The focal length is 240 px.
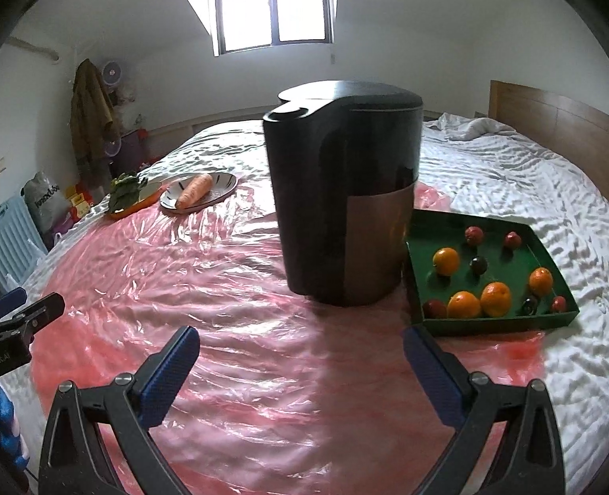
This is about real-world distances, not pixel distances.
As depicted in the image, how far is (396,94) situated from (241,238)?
0.967 feet

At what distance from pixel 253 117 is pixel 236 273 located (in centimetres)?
188.5

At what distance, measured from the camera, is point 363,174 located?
7.12 inches

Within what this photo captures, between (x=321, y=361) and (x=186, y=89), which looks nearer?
(x=321, y=361)

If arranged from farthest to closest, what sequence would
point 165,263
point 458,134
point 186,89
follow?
point 186,89, point 458,134, point 165,263

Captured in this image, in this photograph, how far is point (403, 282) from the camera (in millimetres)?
302

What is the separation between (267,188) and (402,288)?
1.131ft

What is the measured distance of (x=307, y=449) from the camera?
0.436ft

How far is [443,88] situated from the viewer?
4.766 feet

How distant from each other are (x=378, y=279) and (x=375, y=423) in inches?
6.16

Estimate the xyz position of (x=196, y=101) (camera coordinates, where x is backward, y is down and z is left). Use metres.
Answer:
(-1.685, -1.271, 0.925)

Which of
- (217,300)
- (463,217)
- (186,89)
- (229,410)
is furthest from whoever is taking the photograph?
(186,89)

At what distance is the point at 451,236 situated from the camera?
0.364 meters

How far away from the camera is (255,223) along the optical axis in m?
0.399

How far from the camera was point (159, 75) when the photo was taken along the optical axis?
1492 mm

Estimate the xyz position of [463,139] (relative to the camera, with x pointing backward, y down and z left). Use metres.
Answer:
(-0.919, -0.534, -0.772)

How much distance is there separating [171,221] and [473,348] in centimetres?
53.3

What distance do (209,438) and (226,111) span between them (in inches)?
84.95

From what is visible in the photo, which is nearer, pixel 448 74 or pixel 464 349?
pixel 464 349

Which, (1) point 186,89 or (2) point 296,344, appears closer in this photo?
(2) point 296,344

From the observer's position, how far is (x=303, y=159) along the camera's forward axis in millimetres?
129

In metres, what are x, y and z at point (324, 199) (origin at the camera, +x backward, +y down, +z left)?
(-0.201, -0.040, -0.017)

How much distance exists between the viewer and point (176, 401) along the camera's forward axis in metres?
0.160
